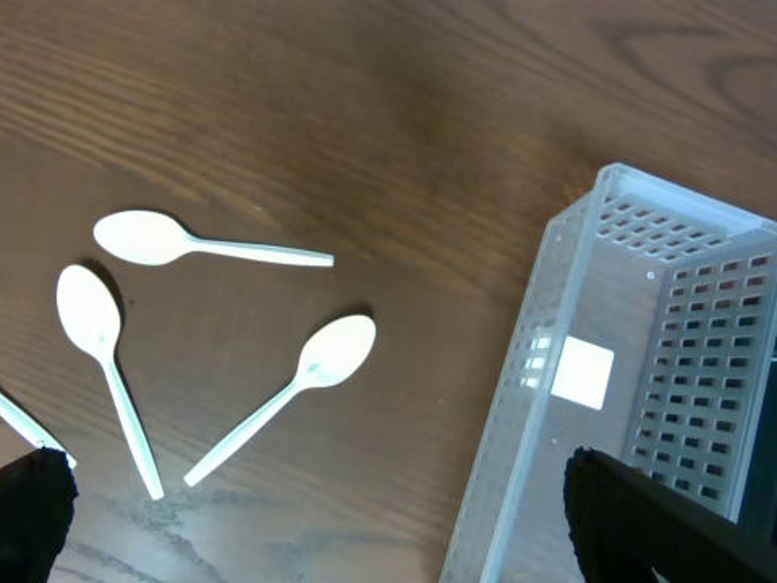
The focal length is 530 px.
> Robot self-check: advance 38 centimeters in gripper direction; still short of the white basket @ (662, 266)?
Nope.
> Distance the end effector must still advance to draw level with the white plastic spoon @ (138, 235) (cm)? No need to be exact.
28 centimeters.
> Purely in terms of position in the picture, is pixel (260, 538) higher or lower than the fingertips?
Lower.
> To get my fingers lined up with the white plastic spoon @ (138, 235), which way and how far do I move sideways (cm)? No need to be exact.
Left 12 centimeters.
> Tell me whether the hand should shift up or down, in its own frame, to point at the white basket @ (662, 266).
Down.
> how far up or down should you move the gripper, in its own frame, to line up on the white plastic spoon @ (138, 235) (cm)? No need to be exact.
Down 6 centimeters.
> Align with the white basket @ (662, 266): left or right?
Right.
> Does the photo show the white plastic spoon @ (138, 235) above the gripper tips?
Yep.
